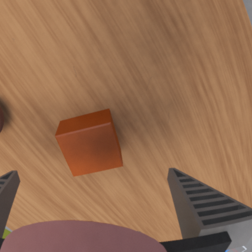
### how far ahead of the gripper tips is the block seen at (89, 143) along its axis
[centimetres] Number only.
5.5

